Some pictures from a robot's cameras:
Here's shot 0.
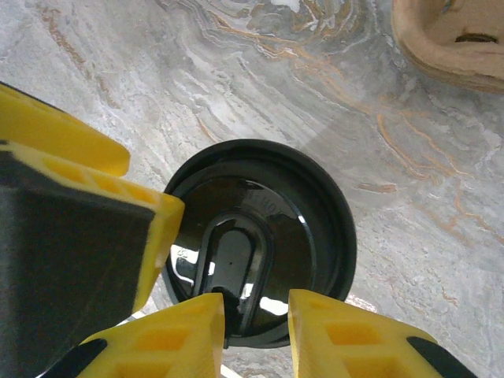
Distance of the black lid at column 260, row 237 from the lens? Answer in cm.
10.9 centimetres
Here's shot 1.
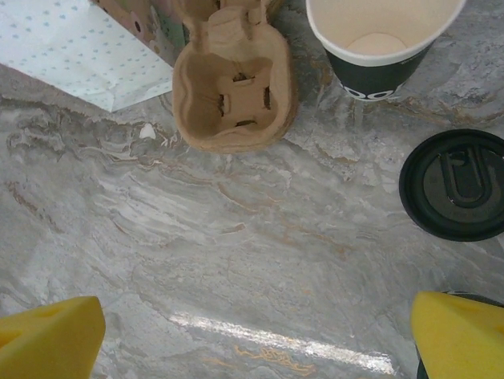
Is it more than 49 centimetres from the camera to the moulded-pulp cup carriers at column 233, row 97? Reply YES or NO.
NO
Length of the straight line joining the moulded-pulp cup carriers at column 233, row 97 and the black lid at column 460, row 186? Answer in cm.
20.8 centimetres
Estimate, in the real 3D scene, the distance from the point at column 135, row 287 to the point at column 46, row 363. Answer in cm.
28.9 centimetres
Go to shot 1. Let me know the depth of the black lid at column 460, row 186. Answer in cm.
23.4 centimetres
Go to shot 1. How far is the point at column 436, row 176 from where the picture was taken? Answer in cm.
24.0 centimetres
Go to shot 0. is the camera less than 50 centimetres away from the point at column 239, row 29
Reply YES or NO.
YES
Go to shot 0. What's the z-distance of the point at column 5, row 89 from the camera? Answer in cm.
11.8 centimetres
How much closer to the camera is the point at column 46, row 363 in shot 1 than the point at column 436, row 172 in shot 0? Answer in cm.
13.2 centimetres
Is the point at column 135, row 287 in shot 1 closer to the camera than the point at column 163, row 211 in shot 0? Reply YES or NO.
NO
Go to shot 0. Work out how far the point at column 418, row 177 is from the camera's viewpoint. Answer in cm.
20.6 centimetres
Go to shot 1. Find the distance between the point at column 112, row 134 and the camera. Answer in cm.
36.6 centimetres
